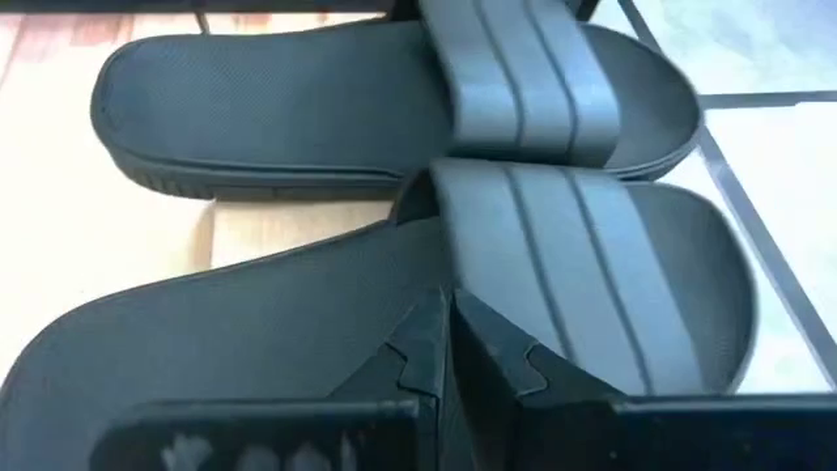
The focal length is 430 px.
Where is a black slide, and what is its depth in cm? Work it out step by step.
Location: (318, 111)
Edge pixels: (92, 115), (687, 80)
Apparent size = sqrt((687 - 92)**2 + (115 - 80)**2) = 596 px
Real size ~ 26.4 cm
Distance from the camera = focal length * real size / apparent size = 430 * 26.4 / 596 = 19.0 cm
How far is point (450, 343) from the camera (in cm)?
9.3
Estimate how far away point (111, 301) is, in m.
0.140
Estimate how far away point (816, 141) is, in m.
1.438
